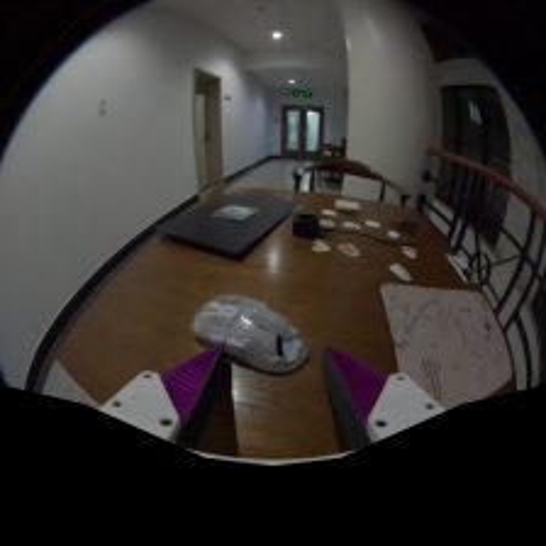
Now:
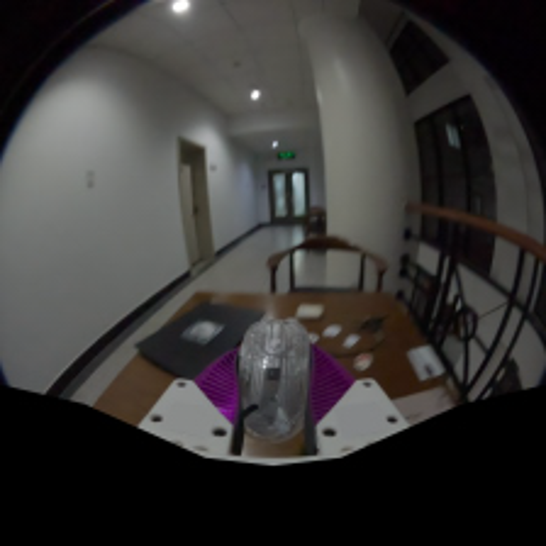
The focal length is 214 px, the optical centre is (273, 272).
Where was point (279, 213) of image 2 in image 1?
[290, 147]
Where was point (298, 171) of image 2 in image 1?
[313, 110]
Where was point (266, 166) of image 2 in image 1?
[281, 102]
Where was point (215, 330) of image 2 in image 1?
[251, 211]
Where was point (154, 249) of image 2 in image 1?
[164, 172]
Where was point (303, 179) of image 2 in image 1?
[318, 117]
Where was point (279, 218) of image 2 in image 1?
[290, 151]
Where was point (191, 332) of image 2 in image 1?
[223, 212]
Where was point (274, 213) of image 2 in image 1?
[285, 146]
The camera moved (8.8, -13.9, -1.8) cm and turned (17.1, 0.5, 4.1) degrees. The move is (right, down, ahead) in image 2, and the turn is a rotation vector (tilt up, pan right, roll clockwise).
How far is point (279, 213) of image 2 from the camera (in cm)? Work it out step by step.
Match in image 1: (290, 147)
Lens distortion: too large to triangulate
Depth ≈ 697.3 cm
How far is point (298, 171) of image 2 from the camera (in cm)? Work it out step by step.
Match in image 1: (313, 110)
Lens distortion: too large to triangulate
Depth ≈ 631.0 cm
